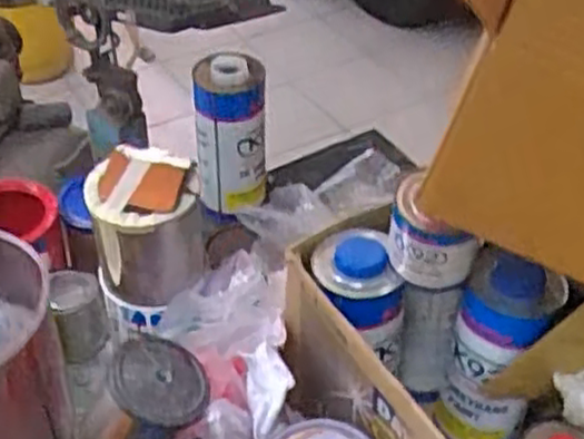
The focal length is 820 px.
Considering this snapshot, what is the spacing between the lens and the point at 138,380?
0.664 m

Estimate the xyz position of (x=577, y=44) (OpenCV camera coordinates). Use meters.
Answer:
(0.181, -0.111, 0.516)

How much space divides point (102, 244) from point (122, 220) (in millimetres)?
49

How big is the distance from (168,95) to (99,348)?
1.548ft

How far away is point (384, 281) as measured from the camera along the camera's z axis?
0.692 m

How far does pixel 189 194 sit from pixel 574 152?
1.049 feet

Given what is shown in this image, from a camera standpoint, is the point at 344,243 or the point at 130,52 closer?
the point at 344,243

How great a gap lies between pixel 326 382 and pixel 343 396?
2.4 centimetres

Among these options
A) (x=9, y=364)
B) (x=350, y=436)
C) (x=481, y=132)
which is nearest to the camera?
(x=9, y=364)

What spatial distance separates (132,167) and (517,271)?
1.137 feet

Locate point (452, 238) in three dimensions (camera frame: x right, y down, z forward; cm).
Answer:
(12.3, 1.5, 63.1)

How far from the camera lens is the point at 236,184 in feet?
3.352

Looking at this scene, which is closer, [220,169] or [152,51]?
[220,169]

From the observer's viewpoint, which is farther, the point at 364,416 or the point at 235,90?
the point at 235,90

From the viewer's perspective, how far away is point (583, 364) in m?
0.704

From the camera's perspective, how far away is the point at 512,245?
2.090ft

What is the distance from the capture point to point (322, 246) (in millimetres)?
727

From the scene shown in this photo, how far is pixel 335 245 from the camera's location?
28.48 inches

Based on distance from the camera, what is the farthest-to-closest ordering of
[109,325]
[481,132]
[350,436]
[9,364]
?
[109,325]
[350,436]
[481,132]
[9,364]

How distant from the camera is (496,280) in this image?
2.291 ft

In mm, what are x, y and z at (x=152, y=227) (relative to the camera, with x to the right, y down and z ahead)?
(-118, 7, 705)

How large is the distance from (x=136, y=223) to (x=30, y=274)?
369mm

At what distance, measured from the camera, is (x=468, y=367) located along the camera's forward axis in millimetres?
718
